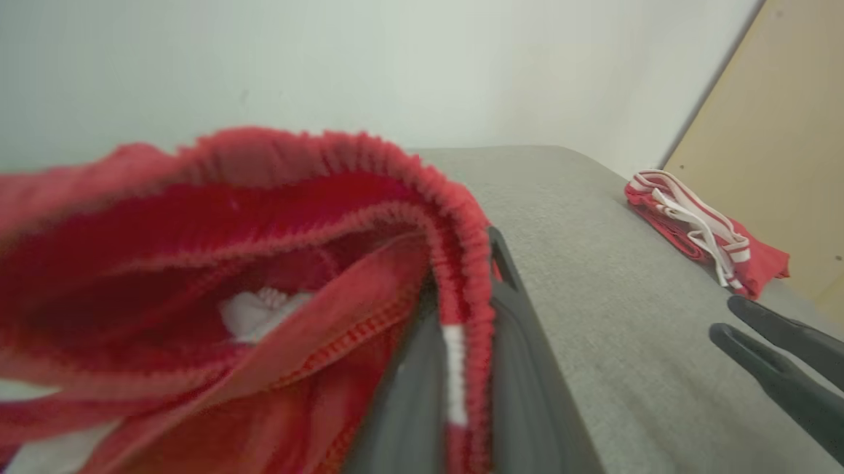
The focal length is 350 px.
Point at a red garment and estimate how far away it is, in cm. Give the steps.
Location: (706, 235)
Edge pixels: (689, 257), (719, 213)
Apparent span = √((719 - 689)² + (257 - 213)²) = 53 px
Actual span ≈ 5.1 cm
Depth = focal length × actual span / apparent span = 350 × 5.1 / 53 = 33.7 cm
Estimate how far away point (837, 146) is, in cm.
70.8
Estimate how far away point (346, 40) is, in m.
0.438
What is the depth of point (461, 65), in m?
0.558
